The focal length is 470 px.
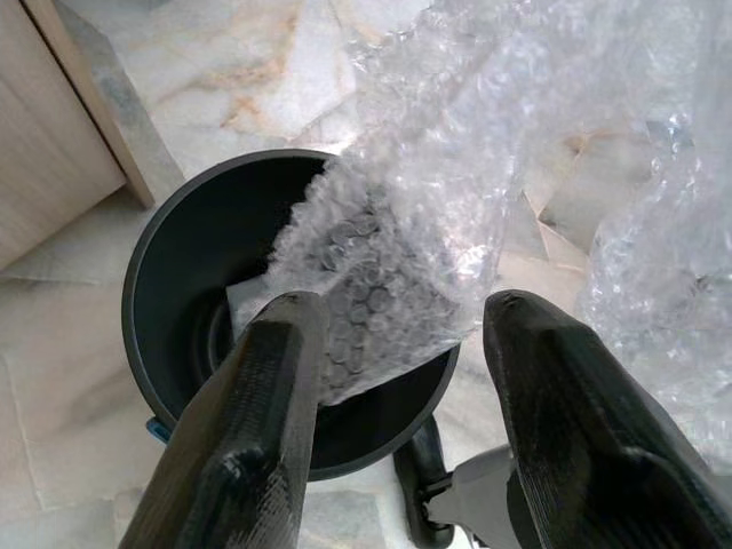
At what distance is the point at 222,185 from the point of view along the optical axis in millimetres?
418

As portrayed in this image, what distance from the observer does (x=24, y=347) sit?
582 millimetres

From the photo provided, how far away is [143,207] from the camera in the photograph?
0.661 metres

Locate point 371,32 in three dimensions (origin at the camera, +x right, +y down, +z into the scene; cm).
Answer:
(0.0, -44.4, 85.1)

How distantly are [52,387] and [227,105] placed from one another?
0.482m

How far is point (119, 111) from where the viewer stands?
707mm

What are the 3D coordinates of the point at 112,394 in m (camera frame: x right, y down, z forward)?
(-0.335, 0.158, 0.591)

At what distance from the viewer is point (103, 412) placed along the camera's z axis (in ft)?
1.913

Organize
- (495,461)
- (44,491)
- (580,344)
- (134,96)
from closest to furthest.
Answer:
(580,344)
(495,461)
(44,491)
(134,96)

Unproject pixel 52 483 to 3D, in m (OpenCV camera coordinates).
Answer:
(-0.385, 0.255, 0.550)

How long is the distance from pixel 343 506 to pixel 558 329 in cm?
60.9

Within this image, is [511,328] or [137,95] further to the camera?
[137,95]

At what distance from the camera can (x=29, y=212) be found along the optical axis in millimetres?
490

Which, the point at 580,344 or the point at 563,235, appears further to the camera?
the point at 563,235

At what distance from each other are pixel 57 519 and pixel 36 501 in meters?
0.034

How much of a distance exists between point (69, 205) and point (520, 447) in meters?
0.606

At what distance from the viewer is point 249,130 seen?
744 millimetres

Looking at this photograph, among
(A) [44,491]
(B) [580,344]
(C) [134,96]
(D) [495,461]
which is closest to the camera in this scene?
(B) [580,344]

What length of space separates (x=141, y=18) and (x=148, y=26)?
0.066 ft

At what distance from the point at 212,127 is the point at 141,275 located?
446 millimetres

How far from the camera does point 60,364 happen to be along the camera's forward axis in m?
0.587

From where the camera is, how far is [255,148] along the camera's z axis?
73.7cm
